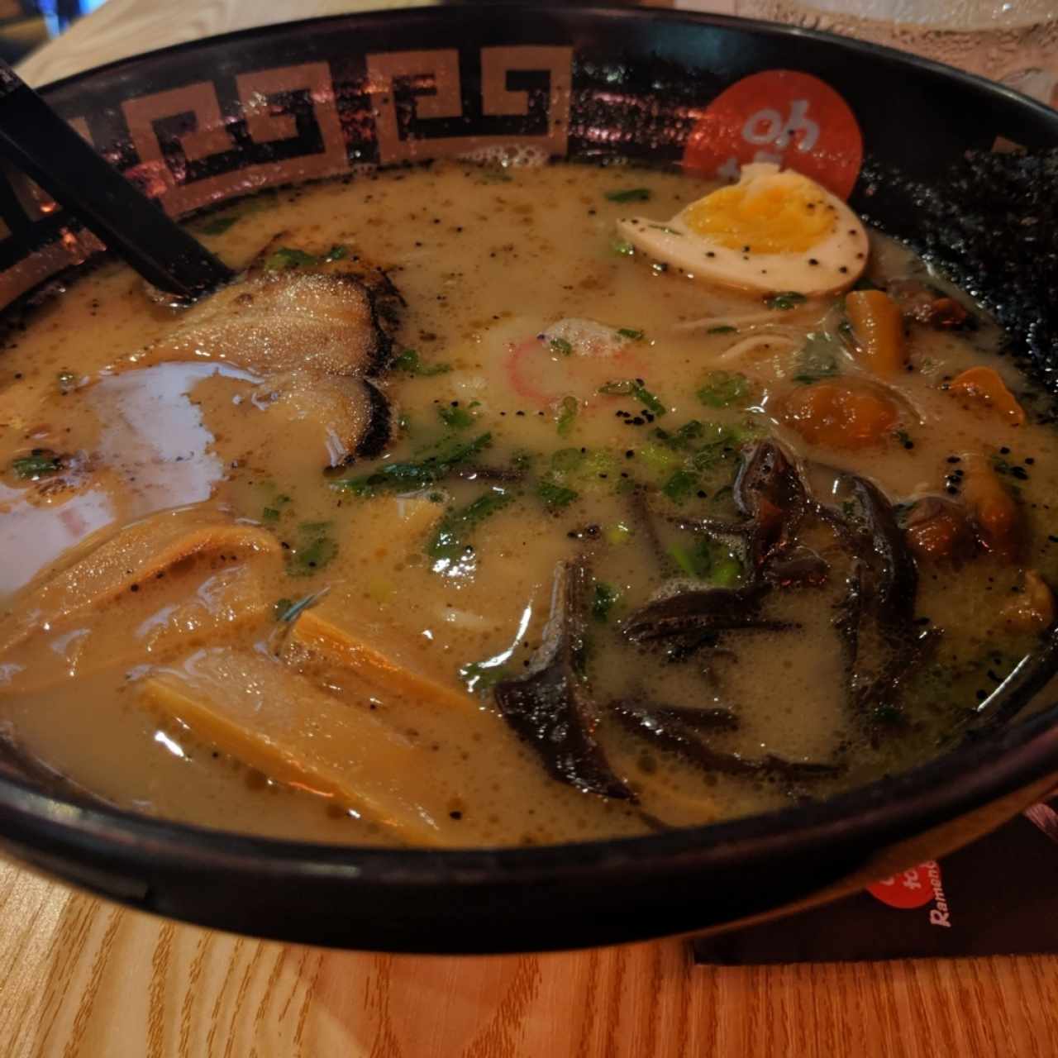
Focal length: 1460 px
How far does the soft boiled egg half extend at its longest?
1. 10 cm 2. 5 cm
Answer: 2
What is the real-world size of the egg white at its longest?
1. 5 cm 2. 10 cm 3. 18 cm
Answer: 1
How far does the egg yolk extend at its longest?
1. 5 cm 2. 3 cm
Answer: 2
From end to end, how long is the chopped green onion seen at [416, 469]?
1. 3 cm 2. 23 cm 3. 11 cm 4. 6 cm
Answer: 1
